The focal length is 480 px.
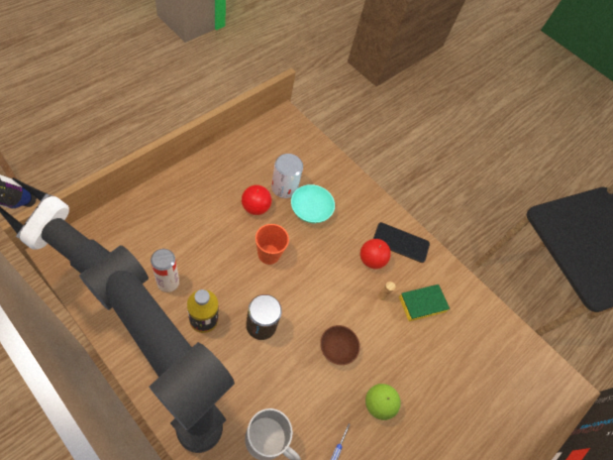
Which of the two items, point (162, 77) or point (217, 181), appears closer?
point (217, 181)

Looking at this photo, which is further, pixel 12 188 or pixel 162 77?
pixel 162 77

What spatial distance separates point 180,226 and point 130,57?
1734mm

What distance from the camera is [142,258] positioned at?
3.850ft

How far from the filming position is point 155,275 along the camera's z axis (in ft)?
3.494

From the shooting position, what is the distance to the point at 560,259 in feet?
5.881

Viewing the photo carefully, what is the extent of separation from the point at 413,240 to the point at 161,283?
665 millimetres

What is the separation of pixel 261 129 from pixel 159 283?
578 mm

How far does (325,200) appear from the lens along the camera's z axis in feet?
4.352

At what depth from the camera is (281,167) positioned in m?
1.241

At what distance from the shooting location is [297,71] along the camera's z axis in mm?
2711

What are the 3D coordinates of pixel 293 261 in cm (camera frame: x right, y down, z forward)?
(-3.4, 8.1, 123.7)

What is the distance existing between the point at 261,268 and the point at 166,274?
10.00 inches

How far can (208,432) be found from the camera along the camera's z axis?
2.944ft

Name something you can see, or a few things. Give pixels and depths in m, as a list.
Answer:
- bowl (312, 203): 1.328 m
- can (164, 270): 1.031 m
- bottle (203, 310): 1.012 m

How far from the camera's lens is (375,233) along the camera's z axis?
1308 mm

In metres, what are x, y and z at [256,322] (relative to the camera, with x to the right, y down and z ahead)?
(-0.107, 0.199, 1.029)

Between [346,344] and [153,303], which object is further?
[346,344]
